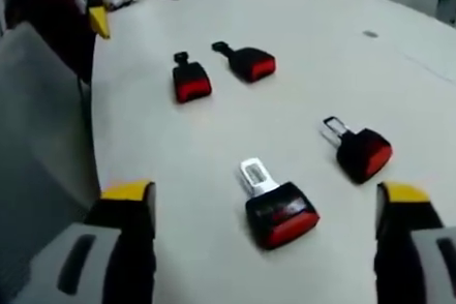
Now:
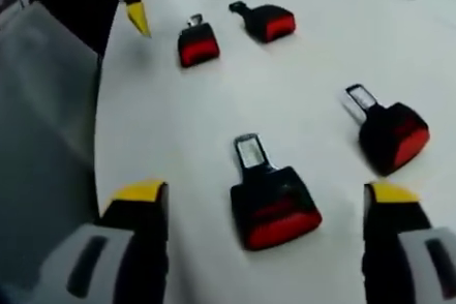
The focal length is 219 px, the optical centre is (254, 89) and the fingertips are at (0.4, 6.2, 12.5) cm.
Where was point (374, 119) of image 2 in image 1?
[348, 143]
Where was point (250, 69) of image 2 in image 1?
[239, 106]
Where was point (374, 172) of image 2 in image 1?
[352, 182]
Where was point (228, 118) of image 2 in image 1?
[227, 147]
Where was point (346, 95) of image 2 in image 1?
[324, 125]
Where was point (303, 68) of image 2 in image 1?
[284, 104]
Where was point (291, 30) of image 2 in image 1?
[272, 71]
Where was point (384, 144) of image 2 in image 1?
[357, 160]
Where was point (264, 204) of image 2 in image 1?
[274, 212]
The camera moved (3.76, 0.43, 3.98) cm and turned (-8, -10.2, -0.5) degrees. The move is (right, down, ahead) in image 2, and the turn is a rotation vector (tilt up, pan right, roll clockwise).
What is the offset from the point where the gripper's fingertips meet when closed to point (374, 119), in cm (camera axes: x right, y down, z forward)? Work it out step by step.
Same point in image 1: (348, 143)
Lens distortion: too large to triangulate
Depth by eye ≈ 14.9 cm
Right of the camera ≈ 9.2 cm
Down from the camera ≈ 2.3 cm
From the fingertips = (right, down, depth) − fingertips = (9.2, 2.3, 14.9) − (0.4, 6.2, 12.5) = (8.8, -3.9, 2.4) cm
Between the fingers? no
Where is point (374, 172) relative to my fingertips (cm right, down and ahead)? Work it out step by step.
Same point in image 1: (352, 182)
Lens distortion: too large to triangulate
Depth by eye ≈ 14.4 cm
Right of the camera ≈ 9.4 cm
Down from the camera ≈ 6.4 cm
From the fingertips = (right, down, depth) − fingertips = (9.4, 6.4, 14.4) − (0.4, 6.2, 12.5) = (9.0, 0.2, 1.9) cm
Between the fingers? no
